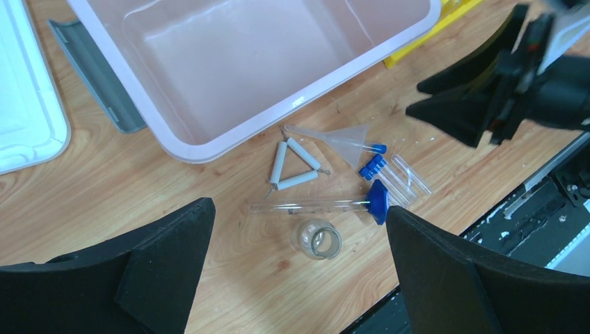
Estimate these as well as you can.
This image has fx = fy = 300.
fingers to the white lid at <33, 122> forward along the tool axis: 16.6 cm
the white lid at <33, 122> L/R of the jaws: Left
